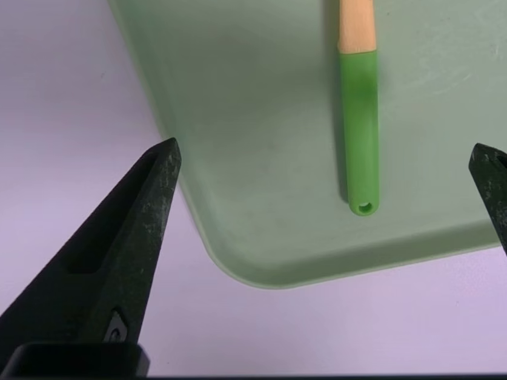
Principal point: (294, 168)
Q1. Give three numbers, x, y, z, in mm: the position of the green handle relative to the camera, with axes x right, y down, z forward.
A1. (24, -40, 148)

